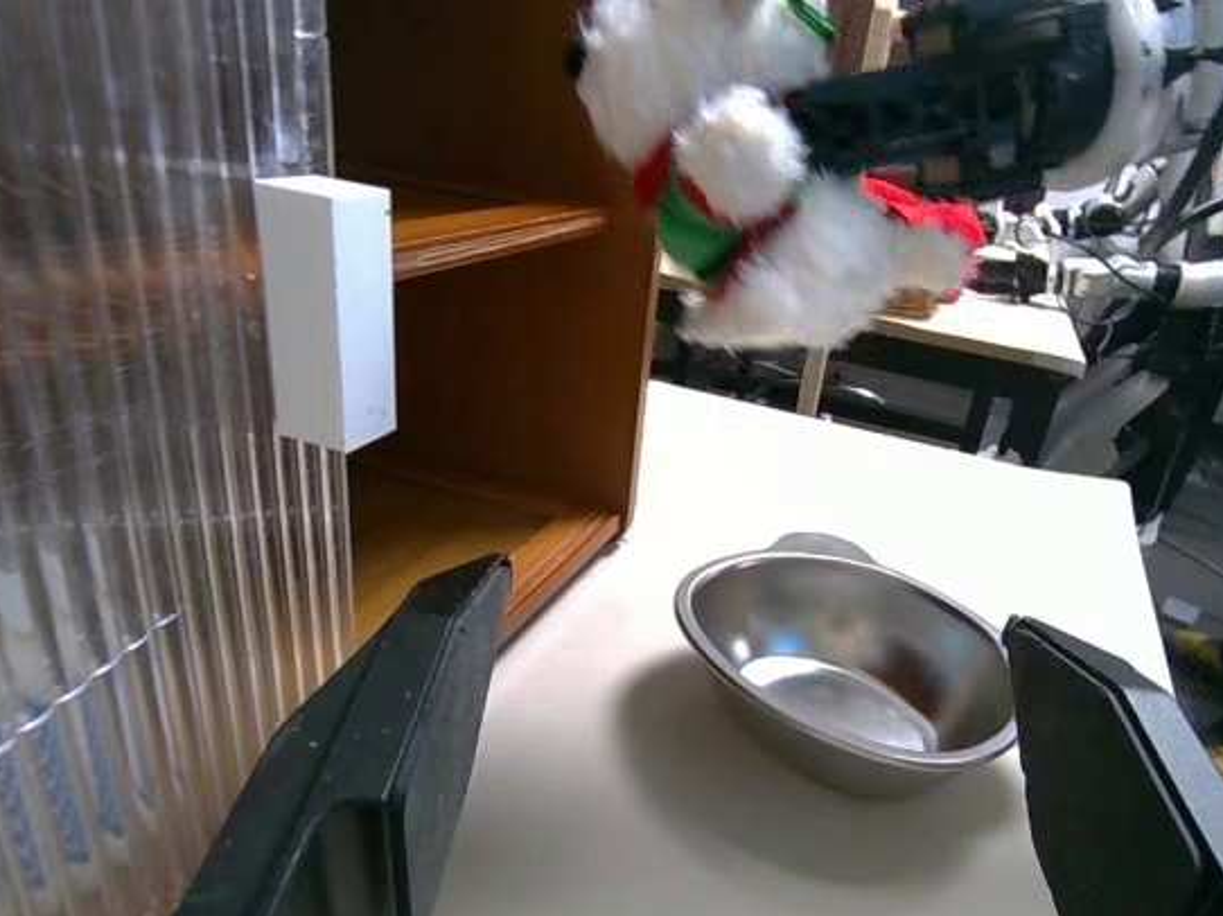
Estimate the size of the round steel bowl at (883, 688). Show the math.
Real size ≈ 14.4 cm
Endpoints: (685, 580), (1000, 753)
Apparent size = sqrt((1000 - 685)^2 + (753 - 580)^2) = 359 px
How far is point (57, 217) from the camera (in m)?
0.150
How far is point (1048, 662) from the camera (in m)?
0.100
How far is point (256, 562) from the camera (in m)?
0.217
